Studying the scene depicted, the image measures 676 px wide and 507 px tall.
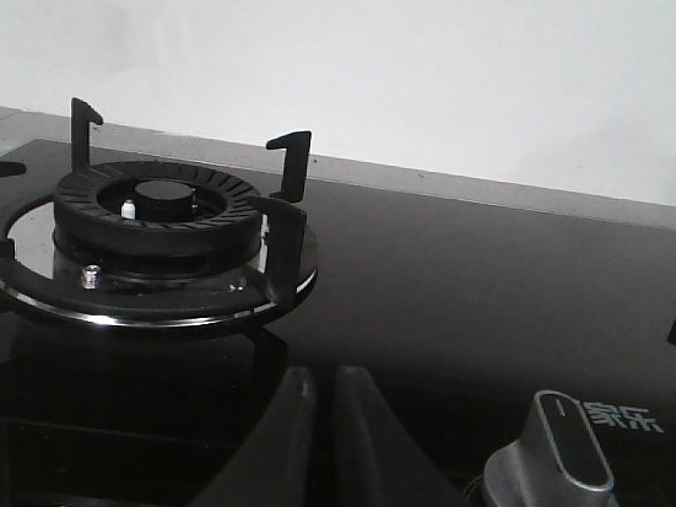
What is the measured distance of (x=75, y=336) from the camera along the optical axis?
25.4 centimetres

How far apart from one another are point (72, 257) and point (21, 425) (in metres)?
0.105

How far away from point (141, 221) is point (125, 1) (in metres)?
0.337

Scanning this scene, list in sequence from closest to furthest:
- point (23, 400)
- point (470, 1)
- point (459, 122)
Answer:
point (23, 400) < point (470, 1) < point (459, 122)

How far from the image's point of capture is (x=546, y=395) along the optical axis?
0.196 metres

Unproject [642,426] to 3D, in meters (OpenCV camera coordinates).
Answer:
(0.124, 0.071, 0.254)

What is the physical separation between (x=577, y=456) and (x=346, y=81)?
45.0 cm

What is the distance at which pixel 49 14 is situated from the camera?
54.2 cm

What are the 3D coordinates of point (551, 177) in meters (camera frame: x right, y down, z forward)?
(0.210, -0.075, 0.601)

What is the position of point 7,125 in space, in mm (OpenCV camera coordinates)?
(-289, -112, 528)

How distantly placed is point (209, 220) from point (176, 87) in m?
0.308

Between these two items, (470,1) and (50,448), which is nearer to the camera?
(50,448)

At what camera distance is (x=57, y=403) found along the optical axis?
0.216 meters

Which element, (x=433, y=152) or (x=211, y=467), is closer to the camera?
(x=211, y=467)

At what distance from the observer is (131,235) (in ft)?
0.918

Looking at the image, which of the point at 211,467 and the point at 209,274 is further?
the point at 209,274

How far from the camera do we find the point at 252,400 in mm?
233

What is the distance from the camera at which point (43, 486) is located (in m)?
0.182

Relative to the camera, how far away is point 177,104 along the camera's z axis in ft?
1.883

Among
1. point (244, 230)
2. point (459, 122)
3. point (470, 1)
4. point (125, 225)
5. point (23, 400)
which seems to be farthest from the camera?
point (459, 122)

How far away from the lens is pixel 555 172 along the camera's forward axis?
599mm

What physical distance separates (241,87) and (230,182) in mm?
233

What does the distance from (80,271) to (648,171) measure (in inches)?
21.04
